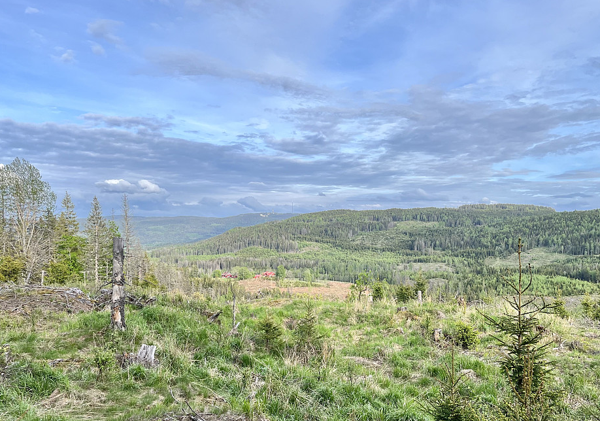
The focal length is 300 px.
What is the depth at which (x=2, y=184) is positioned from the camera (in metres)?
30.4

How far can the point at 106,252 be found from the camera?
37.6 m

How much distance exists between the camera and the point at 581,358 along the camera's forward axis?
7.75m

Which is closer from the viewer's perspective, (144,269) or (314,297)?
(314,297)

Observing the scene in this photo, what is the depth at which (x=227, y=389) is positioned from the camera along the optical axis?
18.6 feet

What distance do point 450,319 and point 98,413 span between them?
1115 centimetres

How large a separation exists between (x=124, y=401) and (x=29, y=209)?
37.1 m

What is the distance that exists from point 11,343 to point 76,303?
409 centimetres

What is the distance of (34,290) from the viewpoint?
1127 centimetres

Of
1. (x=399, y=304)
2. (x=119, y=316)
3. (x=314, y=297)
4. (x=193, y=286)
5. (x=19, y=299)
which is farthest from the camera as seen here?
(x=193, y=286)

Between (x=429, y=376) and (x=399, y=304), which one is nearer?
(x=429, y=376)

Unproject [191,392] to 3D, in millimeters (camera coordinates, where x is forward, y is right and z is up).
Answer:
(5604, -2028, -3414)

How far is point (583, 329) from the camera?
1079 centimetres

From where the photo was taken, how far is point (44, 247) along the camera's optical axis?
3061cm

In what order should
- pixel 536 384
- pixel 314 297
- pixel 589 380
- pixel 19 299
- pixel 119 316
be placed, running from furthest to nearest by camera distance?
pixel 314 297 → pixel 19 299 → pixel 119 316 → pixel 589 380 → pixel 536 384

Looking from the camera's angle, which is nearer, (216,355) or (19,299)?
(216,355)

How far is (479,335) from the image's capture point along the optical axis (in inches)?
395

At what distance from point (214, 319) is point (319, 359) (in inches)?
180

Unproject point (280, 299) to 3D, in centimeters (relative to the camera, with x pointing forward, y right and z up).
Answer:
(1902, -124, -571)

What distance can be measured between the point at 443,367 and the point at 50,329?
35.4 ft

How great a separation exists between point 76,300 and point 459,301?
17016 mm

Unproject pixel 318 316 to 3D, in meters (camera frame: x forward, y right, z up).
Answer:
(13.17, 0.84, -4.67)

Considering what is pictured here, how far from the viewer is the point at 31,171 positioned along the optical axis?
31.1m
